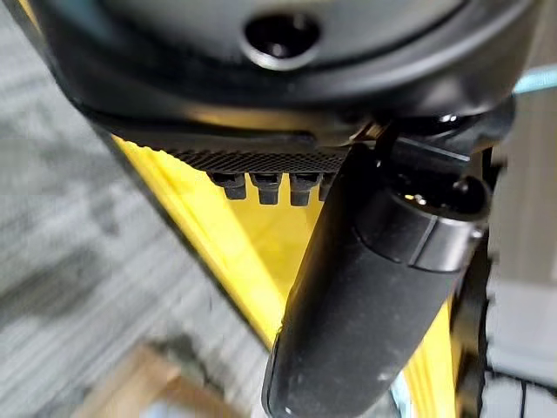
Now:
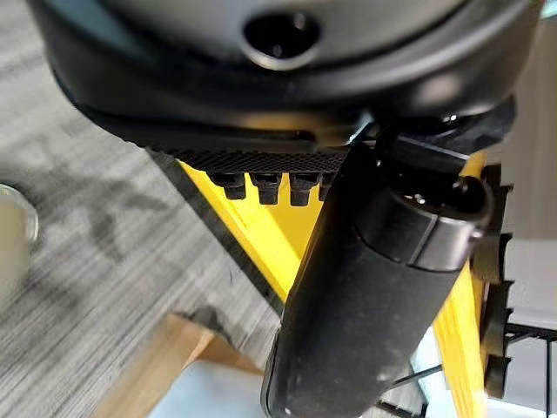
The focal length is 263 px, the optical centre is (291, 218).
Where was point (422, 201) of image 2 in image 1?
on the gripper
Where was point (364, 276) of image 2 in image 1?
on the gripper
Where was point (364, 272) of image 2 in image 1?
on the gripper
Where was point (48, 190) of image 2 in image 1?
[20, 212]
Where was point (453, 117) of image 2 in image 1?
on the gripper
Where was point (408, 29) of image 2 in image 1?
on the gripper
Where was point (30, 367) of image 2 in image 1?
out of view
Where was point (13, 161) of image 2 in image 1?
out of view
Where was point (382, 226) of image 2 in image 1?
on the gripper
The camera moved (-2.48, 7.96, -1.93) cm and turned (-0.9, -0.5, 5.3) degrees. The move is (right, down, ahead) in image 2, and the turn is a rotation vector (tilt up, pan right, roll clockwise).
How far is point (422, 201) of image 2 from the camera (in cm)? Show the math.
In image 1: it moves with the camera, so can't triangulate
Depth by eye: about 6.3 cm
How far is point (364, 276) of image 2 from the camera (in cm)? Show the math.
In image 1: it moves with the camera, so can't triangulate
Depth by eye: about 7.2 cm
